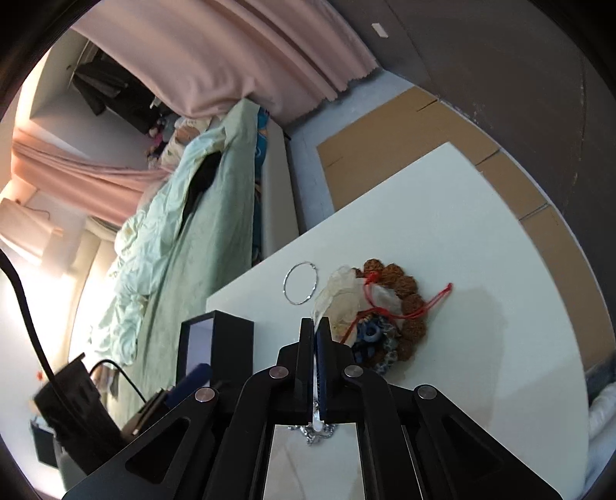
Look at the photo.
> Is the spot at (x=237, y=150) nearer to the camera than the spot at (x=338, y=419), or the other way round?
spot at (x=338, y=419)
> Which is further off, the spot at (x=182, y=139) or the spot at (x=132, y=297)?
spot at (x=182, y=139)
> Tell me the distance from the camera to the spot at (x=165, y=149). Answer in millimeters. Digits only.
1420
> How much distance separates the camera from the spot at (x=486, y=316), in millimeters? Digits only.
128
